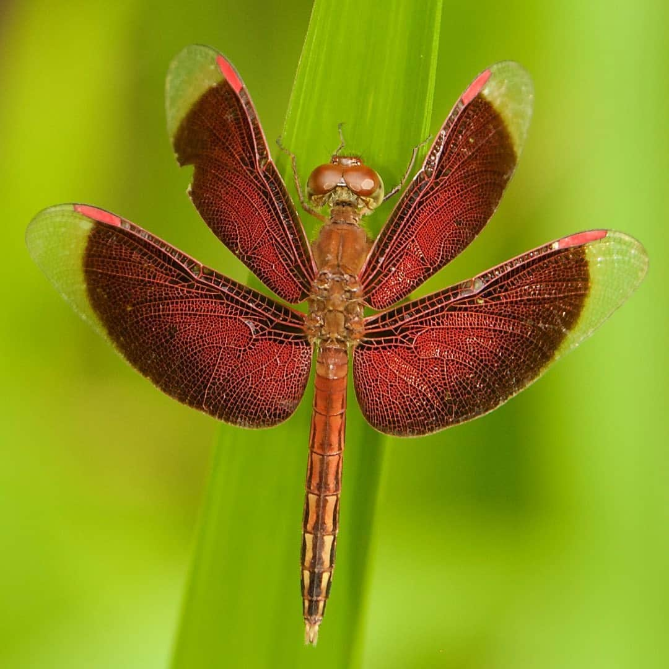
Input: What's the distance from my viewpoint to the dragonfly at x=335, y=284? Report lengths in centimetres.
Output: 6.8 centimetres.
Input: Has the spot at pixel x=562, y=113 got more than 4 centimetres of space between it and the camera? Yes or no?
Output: Yes.
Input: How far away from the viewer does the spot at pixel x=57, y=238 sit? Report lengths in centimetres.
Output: 6.5 centimetres.
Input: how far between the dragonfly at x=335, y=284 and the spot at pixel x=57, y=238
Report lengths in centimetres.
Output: 2.0 centimetres.
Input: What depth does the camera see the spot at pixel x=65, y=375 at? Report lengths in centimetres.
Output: 8.4 centimetres.
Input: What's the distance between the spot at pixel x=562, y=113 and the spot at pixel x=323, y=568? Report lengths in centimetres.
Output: 4.3 centimetres.
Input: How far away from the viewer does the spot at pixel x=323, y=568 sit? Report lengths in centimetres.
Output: 6.1 centimetres.
